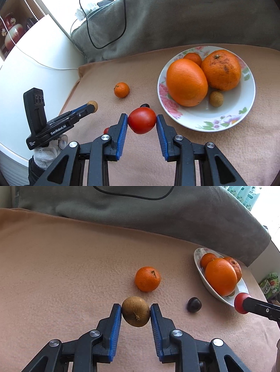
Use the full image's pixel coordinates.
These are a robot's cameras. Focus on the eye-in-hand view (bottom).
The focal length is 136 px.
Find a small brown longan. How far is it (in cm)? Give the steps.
Position in the image: (136, 311)
Endpoints: (135, 296), (135, 327)
Apparent span = 327 - 296 = 31 px
True span: about 2.8 cm
Depth = focal length * true span / apparent span = 136 * 2.8 / 31 = 12.3 cm
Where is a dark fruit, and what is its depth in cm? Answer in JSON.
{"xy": [193, 304], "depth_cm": 19.4}
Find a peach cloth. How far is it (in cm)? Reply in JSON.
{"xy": [50, 269], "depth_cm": 16.7}
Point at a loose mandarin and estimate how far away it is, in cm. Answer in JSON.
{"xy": [147, 278], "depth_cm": 18.3}
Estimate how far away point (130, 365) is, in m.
0.12
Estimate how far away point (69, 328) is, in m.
0.13
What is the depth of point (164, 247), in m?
0.29
